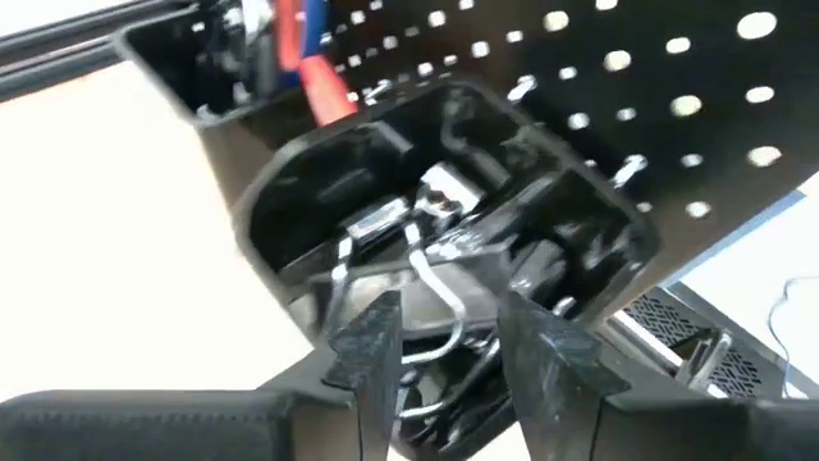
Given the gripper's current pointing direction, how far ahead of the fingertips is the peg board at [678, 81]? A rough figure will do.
3 centimeters along the approach axis.
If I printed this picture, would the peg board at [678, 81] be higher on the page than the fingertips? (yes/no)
Yes.
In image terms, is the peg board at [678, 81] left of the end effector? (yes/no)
No
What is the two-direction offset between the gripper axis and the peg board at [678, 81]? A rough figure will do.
Move 7 centimeters right and 5 centimeters up.
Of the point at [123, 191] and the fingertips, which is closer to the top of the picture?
The point at [123, 191] is nearer the top of the picture than the fingertips.
